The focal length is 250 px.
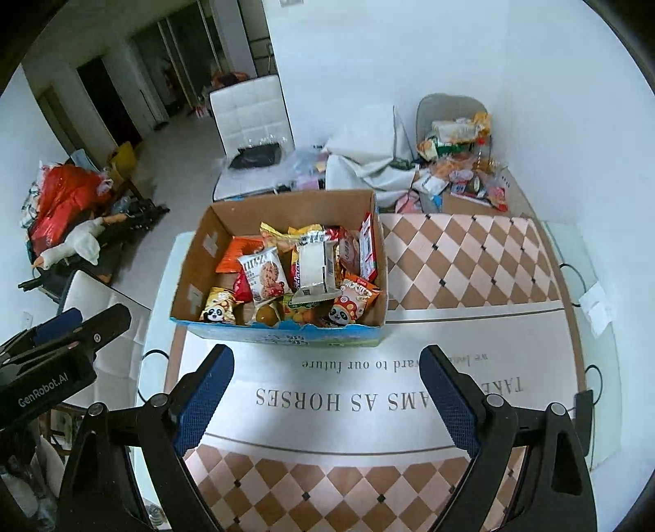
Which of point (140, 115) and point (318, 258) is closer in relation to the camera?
point (318, 258)

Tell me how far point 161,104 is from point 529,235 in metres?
5.193

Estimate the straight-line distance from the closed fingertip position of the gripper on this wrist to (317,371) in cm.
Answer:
29.6

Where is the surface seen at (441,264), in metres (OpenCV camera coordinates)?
(0.233, -0.028, 0.471)

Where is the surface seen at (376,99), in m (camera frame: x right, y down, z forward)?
(0.222, -0.788, 0.900)

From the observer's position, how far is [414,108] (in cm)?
90.5

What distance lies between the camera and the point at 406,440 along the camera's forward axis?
32.6cm

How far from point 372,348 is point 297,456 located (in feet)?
0.730

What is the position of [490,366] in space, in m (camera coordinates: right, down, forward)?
(0.292, 0.157, 0.361)

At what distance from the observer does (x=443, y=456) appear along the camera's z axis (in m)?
0.301

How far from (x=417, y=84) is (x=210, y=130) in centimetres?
267.5

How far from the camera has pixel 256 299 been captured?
439 mm

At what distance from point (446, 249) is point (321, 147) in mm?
855

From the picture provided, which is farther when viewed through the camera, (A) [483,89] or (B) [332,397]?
(A) [483,89]

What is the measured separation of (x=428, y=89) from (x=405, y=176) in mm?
444

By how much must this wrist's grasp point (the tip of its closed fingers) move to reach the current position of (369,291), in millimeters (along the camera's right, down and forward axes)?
(67, -16, 258)

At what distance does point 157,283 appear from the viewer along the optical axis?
4.707 ft

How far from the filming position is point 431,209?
92.8 cm

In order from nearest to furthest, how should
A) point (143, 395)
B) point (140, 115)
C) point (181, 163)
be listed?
point (143, 395) → point (181, 163) → point (140, 115)

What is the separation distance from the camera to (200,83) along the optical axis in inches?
110.97

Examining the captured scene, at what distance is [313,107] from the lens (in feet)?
3.138

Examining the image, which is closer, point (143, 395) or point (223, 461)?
point (223, 461)

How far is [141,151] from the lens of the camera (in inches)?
106.80

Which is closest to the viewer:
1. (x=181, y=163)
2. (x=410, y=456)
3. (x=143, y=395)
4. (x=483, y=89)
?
(x=410, y=456)

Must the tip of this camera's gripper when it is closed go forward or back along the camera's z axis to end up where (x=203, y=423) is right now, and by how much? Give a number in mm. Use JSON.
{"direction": "back", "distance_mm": 49}

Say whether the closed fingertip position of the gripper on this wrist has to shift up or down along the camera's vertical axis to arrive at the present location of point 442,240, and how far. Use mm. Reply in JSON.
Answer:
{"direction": "up", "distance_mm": 118}

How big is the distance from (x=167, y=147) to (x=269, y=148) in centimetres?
245.4
